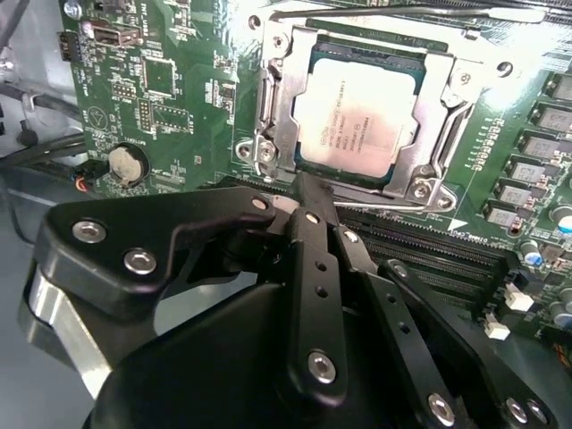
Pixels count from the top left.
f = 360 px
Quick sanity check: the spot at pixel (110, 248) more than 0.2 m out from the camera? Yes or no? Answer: no
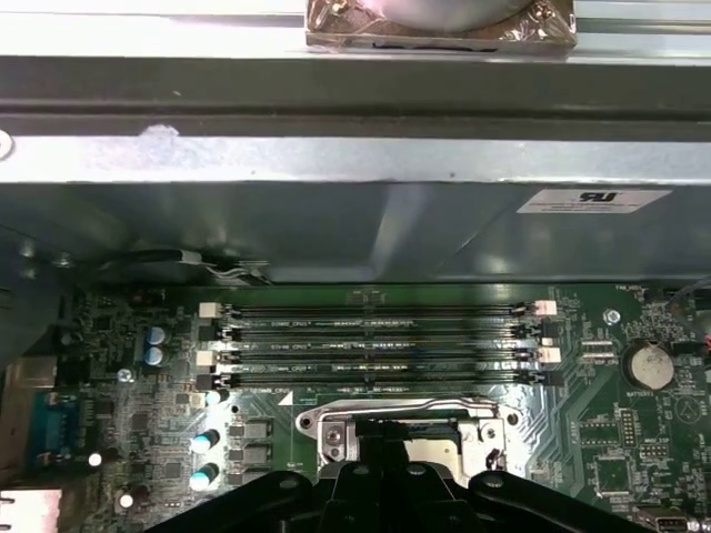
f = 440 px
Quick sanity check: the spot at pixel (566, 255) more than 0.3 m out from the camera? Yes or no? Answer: no
